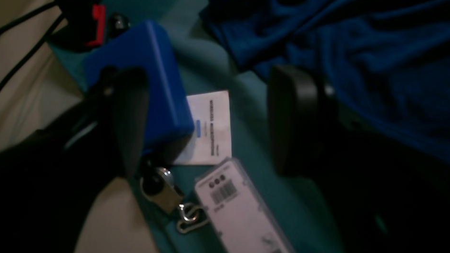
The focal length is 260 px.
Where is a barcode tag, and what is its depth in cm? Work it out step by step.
Pixel: (240, 214)
Endpoints: (222, 244), (272, 214)
Apparent size = √((272 - 222)² + (244 - 214)²) = 58 px
Real size ≈ 4.9 cm
Distance from the camera = focal length × real size / apparent size = 260 × 4.9 / 58 = 22.0 cm
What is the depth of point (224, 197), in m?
0.224
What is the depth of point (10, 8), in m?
0.477
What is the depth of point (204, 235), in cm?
24.1
